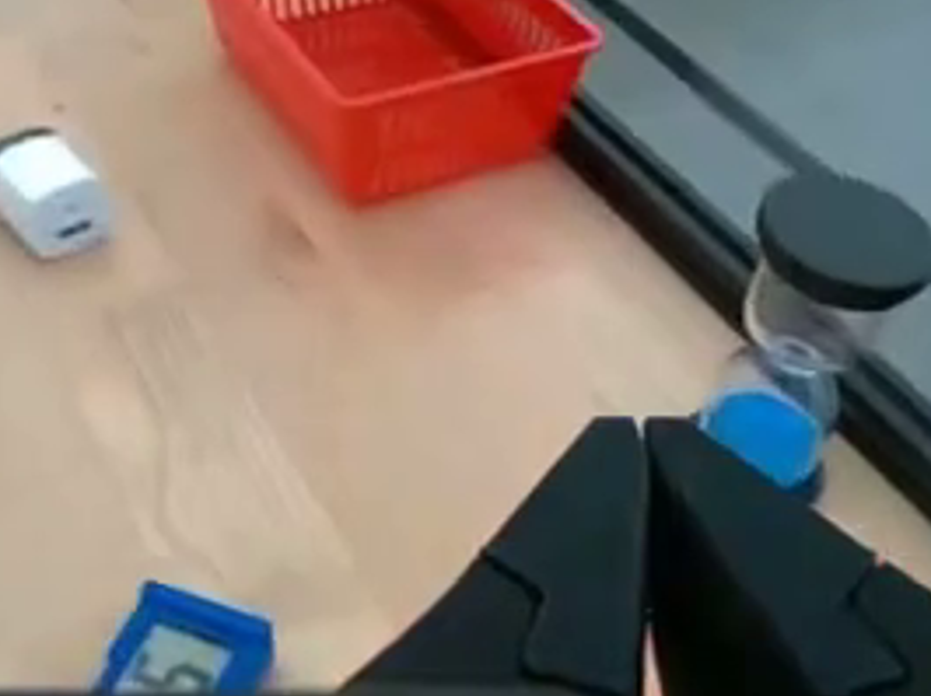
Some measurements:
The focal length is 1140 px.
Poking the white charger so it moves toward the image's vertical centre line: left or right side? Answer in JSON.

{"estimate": "left"}

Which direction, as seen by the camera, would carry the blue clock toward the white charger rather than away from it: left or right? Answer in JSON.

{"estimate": "left"}

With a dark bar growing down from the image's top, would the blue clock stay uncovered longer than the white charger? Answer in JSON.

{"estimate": "yes"}

